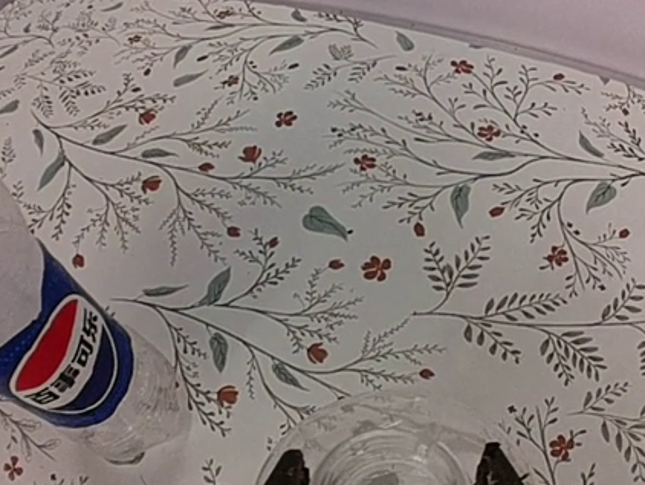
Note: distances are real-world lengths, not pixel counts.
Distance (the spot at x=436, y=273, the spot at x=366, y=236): 2 in
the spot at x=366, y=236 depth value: 12 in
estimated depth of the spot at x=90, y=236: 13 in
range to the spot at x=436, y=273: 11 in
